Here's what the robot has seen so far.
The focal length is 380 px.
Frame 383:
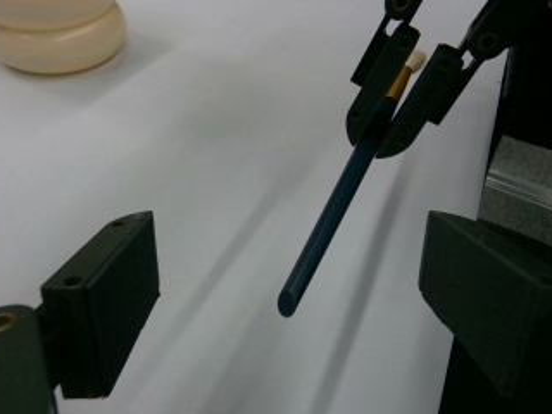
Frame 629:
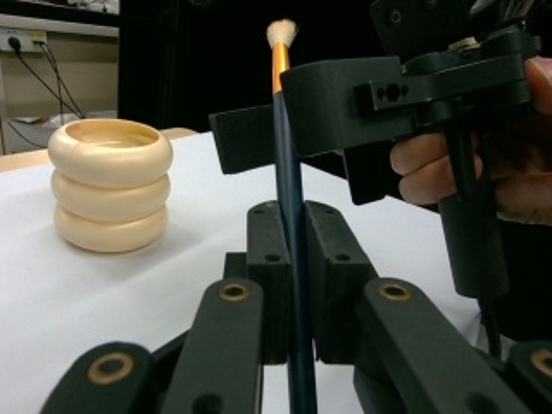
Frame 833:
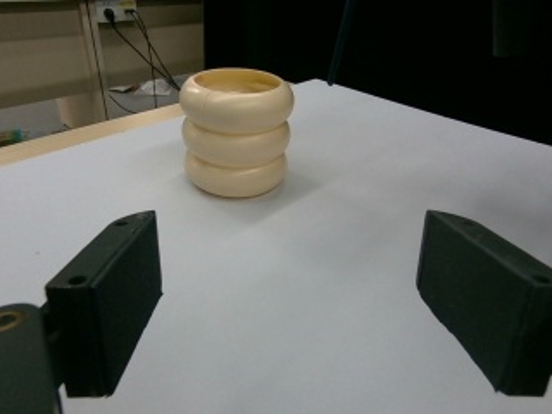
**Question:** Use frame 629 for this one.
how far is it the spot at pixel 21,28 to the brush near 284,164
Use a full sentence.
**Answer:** Measured point to point, the spot at pixel 21,28 and the brush near 284,164 are 170.0 cm apart.

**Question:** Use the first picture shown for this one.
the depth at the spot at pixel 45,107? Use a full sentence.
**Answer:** From where the picture was taken, the spot at pixel 45,107 is about 24.3 cm away.

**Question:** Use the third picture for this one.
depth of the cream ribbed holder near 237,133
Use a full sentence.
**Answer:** The distance from the camera to the cream ribbed holder near 237,133 is 31.4 cm.

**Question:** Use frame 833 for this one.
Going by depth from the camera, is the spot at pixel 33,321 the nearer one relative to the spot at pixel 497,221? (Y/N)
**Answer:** Y.

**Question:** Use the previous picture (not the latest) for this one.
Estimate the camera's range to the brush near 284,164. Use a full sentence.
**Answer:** The brush near 284,164 sits 10.0 cm from the camera.

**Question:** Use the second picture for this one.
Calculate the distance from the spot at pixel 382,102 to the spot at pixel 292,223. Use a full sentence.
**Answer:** In the real scene, the spot at pixel 382,102 and the spot at pixel 292,223 are separated by 4.4 cm, point to point.

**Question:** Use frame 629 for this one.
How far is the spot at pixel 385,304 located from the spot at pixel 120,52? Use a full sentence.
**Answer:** The actual distance between the spot at pixel 385,304 and the spot at pixel 120,52 is close to 151.4 cm.

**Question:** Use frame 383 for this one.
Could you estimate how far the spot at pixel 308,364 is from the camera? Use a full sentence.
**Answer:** Along the camera's viewing axis, the spot at pixel 308,364 is 15.9 cm out.

